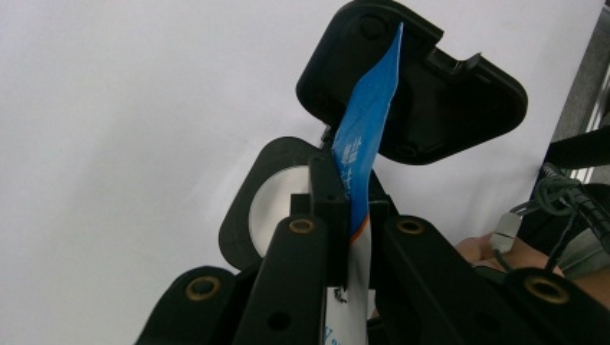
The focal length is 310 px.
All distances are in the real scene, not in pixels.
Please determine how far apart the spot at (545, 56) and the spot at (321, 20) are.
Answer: ~21.2 centimetres
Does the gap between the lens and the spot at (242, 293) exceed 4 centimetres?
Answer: yes
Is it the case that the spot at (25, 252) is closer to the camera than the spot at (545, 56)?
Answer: yes
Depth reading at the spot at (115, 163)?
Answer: Its depth is about 22.1 centimetres.
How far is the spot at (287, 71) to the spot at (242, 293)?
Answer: Around 20.7 centimetres, point to point.
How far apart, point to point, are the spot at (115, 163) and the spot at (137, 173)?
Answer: Roughly 1.6 centimetres.
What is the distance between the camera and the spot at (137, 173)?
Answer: About 22.3 centimetres.
